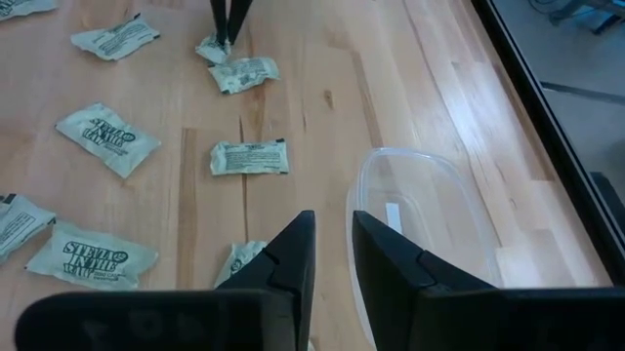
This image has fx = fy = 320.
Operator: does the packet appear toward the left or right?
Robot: left
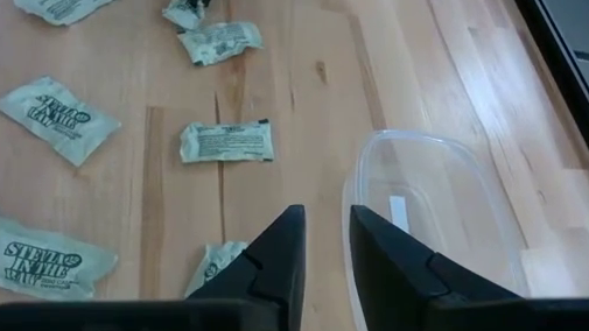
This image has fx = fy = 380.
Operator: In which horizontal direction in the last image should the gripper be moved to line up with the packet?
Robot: left
